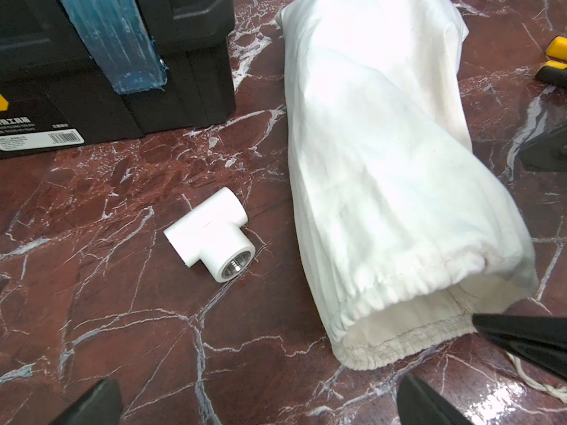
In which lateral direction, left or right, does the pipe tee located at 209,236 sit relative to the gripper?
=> left
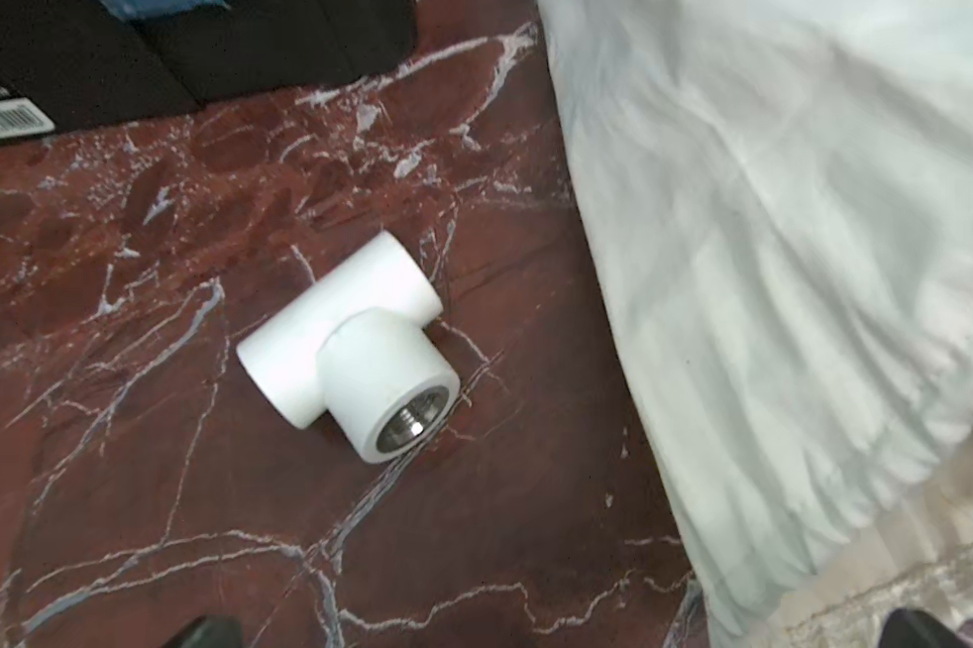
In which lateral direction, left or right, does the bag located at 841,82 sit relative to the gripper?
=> right
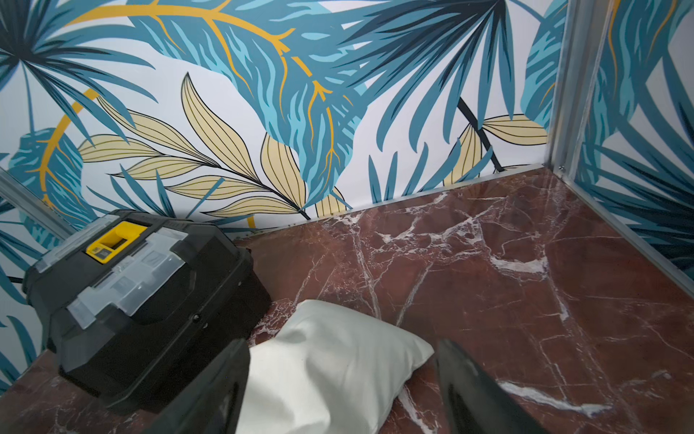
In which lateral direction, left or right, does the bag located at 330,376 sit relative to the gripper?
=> left
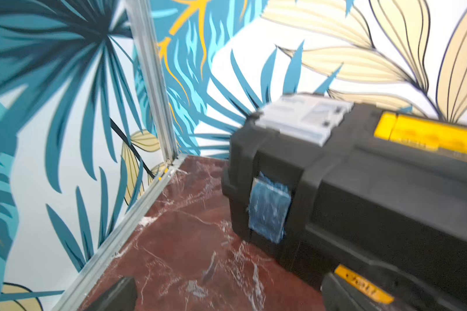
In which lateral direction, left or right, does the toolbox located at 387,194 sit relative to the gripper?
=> right
